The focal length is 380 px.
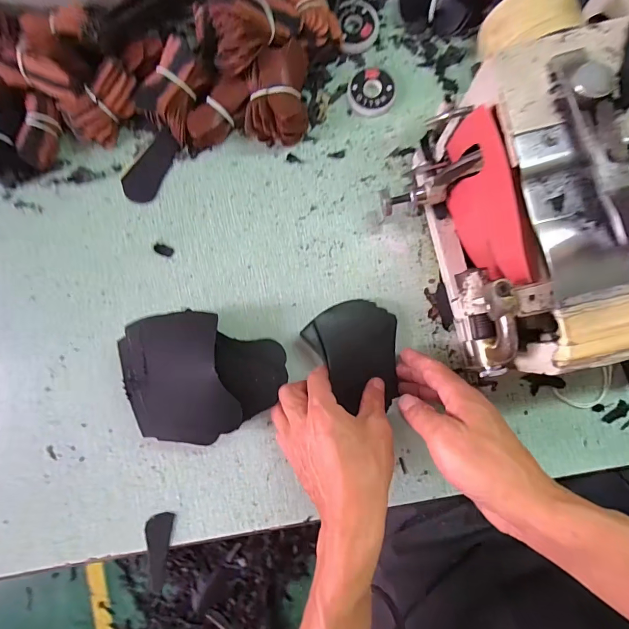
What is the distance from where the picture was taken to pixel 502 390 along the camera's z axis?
379 mm

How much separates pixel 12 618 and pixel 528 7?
5.473ft

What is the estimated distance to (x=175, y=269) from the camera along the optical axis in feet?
1.29

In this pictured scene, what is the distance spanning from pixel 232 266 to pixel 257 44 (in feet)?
0.68

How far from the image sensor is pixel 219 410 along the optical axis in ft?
1.10

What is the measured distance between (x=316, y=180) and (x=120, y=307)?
0.785 feet

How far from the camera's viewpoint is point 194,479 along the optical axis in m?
0.38

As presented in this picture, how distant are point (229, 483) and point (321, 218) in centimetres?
28.2

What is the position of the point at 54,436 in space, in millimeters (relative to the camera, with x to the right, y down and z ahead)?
(-262, 122, 385)

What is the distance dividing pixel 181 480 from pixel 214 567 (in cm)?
88.8

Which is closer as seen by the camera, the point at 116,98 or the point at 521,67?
the point at 521,67

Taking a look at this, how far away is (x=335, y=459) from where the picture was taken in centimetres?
28.6

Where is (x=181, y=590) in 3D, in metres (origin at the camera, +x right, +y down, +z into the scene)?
(-0.373, 0.772, 1.071)

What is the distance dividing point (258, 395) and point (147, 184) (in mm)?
246

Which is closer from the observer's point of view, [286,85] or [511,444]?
[511,444]

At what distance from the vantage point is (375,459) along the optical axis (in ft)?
0.94

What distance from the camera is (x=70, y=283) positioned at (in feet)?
1.29

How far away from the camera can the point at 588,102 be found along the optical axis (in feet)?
0.76

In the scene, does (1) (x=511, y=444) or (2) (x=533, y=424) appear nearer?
(1) (x=511, y=444)

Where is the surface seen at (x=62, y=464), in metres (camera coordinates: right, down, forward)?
(-0.252, 0.149, 0.383)

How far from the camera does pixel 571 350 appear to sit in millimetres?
246
